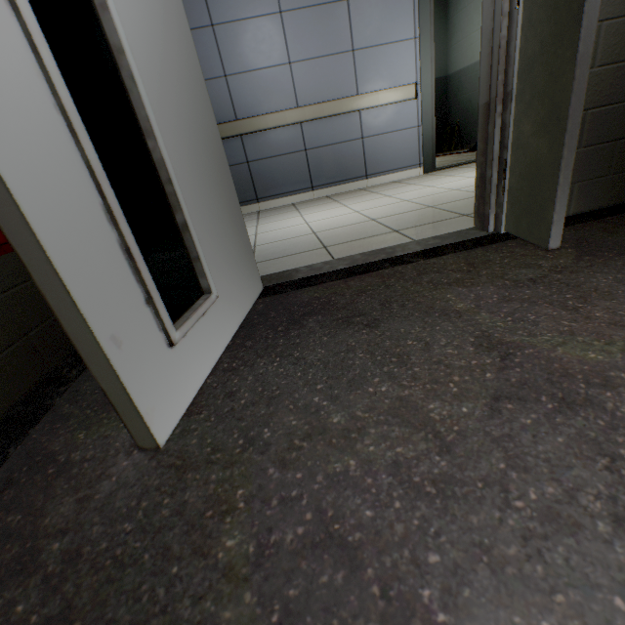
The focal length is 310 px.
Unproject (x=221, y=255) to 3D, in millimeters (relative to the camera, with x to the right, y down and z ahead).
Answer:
(-347, -217, 1188)

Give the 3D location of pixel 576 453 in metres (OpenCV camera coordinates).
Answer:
(0.48, 0.26, 0.57)

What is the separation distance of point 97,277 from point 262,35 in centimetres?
450

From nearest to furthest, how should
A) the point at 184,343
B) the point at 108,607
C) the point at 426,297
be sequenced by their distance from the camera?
the point at 108,607 < the point at 184,343 < the point at 426,297

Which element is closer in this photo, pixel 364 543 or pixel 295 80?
pixel 364 543

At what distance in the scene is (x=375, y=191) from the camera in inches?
157

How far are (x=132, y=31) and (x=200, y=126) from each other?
13.0 inches

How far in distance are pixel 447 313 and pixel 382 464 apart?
2.07 feet

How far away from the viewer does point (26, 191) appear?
20.5 inches

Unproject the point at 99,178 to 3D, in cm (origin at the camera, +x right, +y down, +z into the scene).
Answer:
(-45, -28, 65)

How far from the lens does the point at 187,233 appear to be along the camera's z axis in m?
0.98

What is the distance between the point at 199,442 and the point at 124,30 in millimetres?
1062

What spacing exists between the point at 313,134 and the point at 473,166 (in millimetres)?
2269

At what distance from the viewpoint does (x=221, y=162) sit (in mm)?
1284

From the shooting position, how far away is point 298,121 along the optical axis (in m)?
4.12

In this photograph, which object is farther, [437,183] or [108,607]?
[437,183]

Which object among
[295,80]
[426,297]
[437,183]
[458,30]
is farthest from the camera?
[458,30]

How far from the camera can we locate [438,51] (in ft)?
23.6

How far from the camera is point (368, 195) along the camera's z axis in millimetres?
3816

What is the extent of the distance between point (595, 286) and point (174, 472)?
1.38m

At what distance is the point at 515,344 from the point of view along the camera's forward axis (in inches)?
34.1

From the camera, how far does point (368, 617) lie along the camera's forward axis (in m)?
0.43
